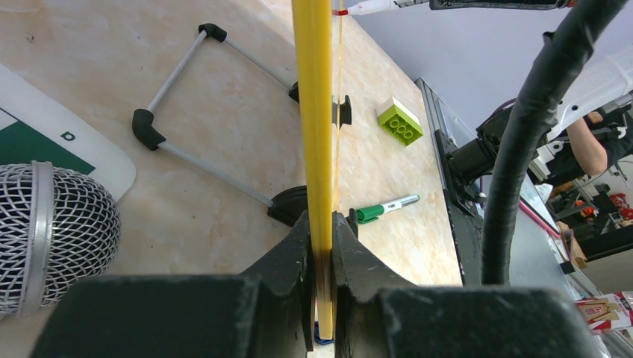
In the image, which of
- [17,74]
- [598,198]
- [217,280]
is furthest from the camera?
[598,198]

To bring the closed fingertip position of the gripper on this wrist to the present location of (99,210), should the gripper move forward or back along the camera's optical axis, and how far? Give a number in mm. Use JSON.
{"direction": "back", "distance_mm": 36}

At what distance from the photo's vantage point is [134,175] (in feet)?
0.568

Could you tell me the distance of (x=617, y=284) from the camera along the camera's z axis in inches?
150.13

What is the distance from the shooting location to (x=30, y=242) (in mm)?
92

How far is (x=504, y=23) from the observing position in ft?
2.290

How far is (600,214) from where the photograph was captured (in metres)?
4.481

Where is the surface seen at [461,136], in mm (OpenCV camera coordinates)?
(340, -102, 782)

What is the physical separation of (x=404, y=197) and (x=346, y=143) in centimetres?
10.2

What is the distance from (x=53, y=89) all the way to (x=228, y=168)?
4.05 inches

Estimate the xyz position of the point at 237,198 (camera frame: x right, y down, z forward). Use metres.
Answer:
(-0.056, 0.013, 0.216)

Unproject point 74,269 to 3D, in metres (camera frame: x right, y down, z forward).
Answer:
(-0.082, 0.030, 0.105)

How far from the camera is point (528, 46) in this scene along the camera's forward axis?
2.373ft

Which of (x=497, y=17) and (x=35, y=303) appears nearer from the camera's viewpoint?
(x=35, y=303)

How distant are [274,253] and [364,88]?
437mm

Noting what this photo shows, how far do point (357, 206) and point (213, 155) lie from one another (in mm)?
150

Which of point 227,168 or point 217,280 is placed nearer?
point 217,280

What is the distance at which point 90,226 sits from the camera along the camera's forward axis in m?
0.108

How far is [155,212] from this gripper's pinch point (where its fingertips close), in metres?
0.092

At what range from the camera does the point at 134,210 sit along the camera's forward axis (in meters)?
0.165

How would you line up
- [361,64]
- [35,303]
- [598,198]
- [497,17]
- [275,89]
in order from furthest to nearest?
[598,198] → [497,17] → [361,64] → [275,89] → [35,303]

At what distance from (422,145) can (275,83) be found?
0.322m

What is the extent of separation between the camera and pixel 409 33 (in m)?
0.732

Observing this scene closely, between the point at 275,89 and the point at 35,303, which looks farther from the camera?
the point at 275,89

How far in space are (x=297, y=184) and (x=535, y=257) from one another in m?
0.651

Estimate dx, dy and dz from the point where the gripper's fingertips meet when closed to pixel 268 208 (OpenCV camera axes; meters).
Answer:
(-0.038, 0.002, 0.081)

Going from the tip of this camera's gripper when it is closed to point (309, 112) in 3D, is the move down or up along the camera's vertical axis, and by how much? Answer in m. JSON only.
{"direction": "up", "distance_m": 0.033}
